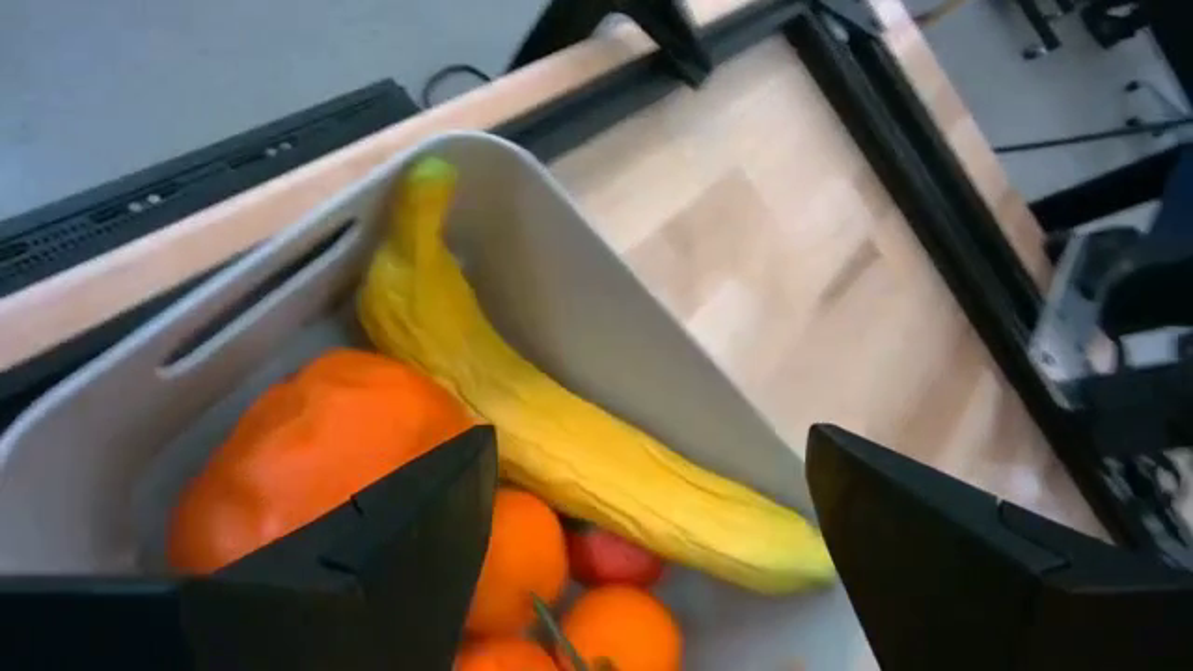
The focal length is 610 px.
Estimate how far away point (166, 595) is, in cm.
3.5
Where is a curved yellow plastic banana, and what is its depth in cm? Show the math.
Position in the image: (603, 472)
Edge pixels: (388, 232), (743, 586)
Size in pixels = sqrt((743 - 388)^2 + (586 - 232)^2) = 501 px
True size ≈ 15.7 cm
Distance from the camera = focal length * true size / size in pixels = 610 * 15.7 / 501 = 19.1 cm
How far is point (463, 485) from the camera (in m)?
0.085
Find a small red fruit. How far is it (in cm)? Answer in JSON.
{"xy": [610, 560], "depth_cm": 20.8}
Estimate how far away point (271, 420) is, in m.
0.143
